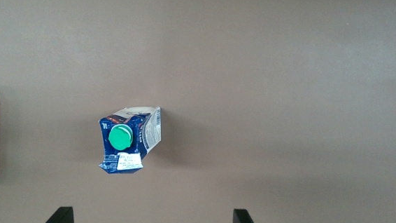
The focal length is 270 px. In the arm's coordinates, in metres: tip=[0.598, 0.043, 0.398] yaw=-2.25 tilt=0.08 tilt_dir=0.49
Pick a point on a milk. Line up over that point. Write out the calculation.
Milk: at (127, 144)
Going straight down, the gripper lands at: (180, 129)
Error right in the image ≈ -0.065 m
Error up in the image ≈ 0.005 m (as if seen from straight overhead; perspective puts the point's pixel below the landing spot)
Image right, in the arm's axes = (cos(yaw), sin(yaw)) = (cos(-2.25), sin(-2.25)) = (-0.628, -0.778)
Image up, in the arm's axes = (-sin(yaw), cos(yaw)) = (0.778, -0.628)
Move = error right * image right + error up * image up = -0.065 * (-0.628, -0.778) + 0.005 * (0.778, -0.628) = (0.045, 0.047) m
Target = tip + move = (0.598, 0.043) + (0.045, 0.047) = (0.643, 0.090) m
Length of the move = sqrt(0.045^2 + 0.047^2) = 0.065 m
Lined up to begin with (within 0.02 m)? 0.065 >= 0.02, so no
